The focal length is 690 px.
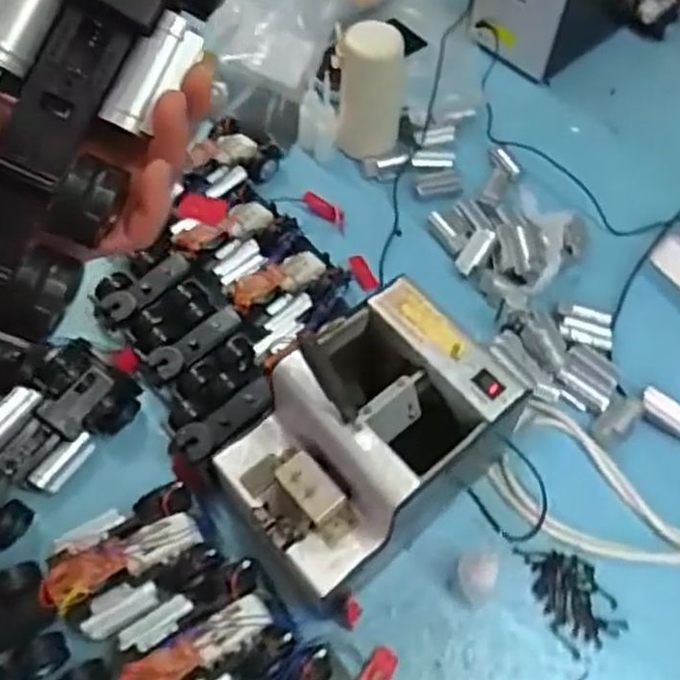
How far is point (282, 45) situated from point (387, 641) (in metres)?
0.631

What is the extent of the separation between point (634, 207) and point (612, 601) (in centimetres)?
44.5

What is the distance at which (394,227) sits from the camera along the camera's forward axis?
2.303ft

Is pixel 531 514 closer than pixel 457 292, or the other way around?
pixel 531 514

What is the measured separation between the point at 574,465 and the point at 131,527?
0.347 m

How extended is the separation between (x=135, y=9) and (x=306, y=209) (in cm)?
44.3

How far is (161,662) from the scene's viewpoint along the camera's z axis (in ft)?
1.476

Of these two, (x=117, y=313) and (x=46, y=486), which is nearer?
(x=46, y=486)

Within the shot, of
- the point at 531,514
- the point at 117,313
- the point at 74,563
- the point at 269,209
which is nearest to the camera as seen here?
the point at 74,563

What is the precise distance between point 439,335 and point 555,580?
0.219 meters

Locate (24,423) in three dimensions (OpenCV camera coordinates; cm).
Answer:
(-23.3, 6.1, 54.5)

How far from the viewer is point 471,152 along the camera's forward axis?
74.4 centimetres

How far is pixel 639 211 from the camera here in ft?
2.483

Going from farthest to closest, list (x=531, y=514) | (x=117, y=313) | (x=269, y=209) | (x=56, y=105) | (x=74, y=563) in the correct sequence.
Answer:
(x=269, y=209)
(x=117, y=313)
(x=531, y=514)
(x=74, y=563)
(x=56, y=105)

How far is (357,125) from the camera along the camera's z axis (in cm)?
74.5

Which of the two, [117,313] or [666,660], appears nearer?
[666,660]

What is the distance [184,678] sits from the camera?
0.466 metres

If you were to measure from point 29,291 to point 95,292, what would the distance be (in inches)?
15.11

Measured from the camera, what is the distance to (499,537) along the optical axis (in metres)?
0.540

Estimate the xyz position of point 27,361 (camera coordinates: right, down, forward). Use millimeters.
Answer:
(-234, 15, 549)

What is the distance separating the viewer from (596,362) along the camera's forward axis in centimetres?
60.0

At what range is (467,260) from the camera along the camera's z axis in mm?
655

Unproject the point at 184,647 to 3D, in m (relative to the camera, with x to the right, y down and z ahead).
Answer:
(-0.097, 0.195, 0.464)
